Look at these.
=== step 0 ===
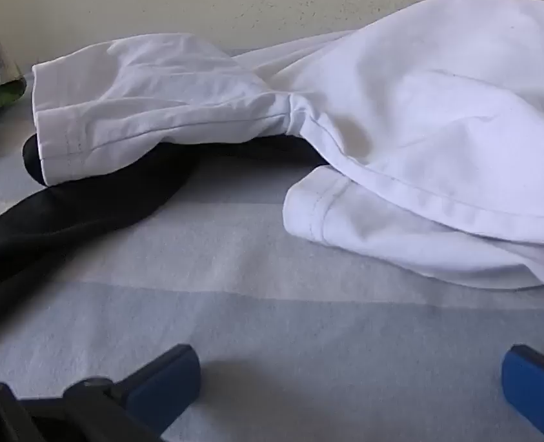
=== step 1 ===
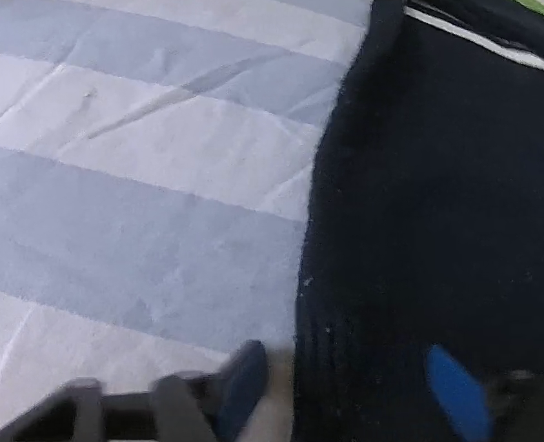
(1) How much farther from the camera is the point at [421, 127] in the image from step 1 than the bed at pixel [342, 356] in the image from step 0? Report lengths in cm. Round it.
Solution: 9 centimeters
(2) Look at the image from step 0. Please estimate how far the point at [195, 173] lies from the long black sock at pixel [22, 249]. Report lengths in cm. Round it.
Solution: 10 centimeters
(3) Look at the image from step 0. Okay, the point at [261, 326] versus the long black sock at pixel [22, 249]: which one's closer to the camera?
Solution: the point at [261, 326]
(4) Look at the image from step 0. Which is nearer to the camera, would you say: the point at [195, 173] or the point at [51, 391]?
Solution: the point at [51, 391]
